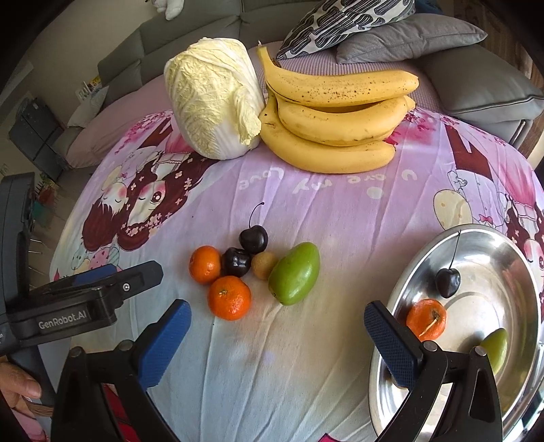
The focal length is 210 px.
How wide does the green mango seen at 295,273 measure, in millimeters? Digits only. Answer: 36
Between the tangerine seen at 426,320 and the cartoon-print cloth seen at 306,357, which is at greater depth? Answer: cartoon-print cloth
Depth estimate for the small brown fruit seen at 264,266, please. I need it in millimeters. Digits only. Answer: 186
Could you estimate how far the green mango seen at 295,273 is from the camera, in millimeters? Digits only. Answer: 165
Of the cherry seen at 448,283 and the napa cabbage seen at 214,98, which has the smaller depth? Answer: cherry
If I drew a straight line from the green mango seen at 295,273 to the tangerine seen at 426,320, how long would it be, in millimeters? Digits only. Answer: 116
